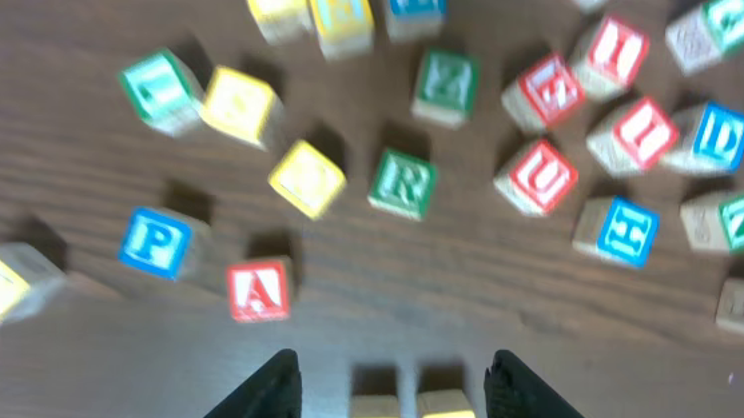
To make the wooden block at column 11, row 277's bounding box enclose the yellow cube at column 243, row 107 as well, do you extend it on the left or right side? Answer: right
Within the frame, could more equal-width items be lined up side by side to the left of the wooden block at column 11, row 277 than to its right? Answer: no
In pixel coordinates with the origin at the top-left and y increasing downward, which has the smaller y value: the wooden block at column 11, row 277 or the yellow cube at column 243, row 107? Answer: the yellow cube
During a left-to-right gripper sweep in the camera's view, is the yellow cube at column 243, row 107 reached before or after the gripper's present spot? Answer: before
